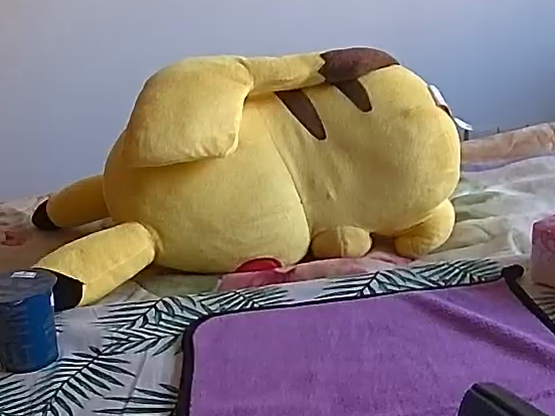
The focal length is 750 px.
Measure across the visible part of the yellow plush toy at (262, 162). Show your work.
Physical size ≈ 47.0 cm
Edges: (61, 191), (458, 135)
Size in the image = sqrt((458 - 61)^2 + (191 - 135)^2) = 401 px
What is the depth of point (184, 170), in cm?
72.8
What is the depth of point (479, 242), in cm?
76.8
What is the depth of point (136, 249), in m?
0.72
